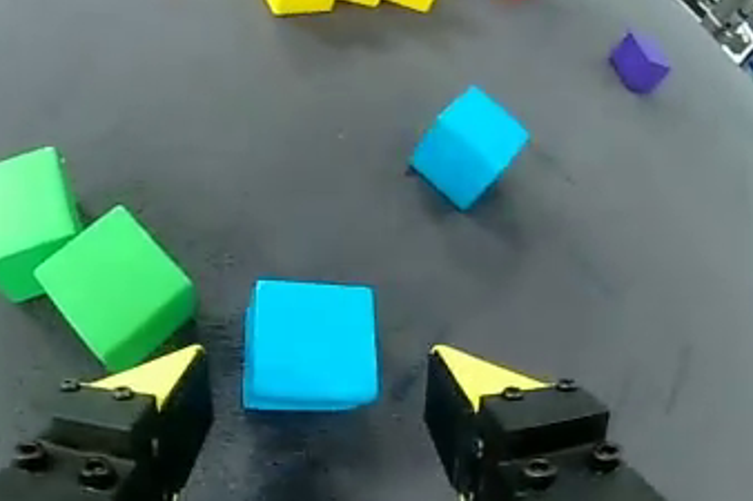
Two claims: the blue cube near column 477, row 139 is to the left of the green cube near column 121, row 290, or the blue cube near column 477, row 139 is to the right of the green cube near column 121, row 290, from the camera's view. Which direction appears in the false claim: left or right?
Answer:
Left.
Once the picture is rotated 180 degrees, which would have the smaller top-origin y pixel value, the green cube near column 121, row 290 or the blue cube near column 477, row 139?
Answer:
The green cube.
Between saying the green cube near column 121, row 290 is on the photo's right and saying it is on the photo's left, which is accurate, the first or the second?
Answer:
The second.
